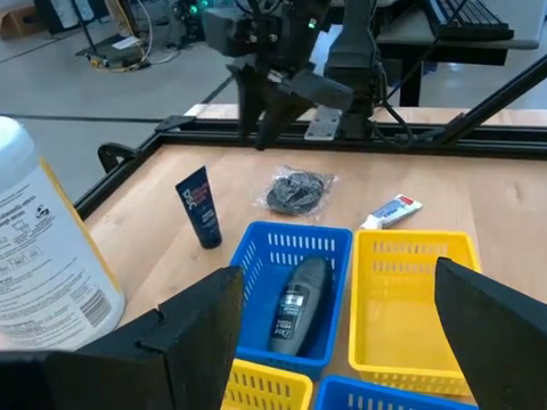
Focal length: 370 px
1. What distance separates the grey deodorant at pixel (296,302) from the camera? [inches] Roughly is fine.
13 in
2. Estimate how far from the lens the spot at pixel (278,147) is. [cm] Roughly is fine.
65 cm
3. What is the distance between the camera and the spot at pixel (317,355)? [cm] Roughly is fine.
33 cm
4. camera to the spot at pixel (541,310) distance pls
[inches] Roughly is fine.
3 in
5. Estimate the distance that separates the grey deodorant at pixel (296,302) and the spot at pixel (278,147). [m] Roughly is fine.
0.36 m
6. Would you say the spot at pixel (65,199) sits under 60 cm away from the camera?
Yes
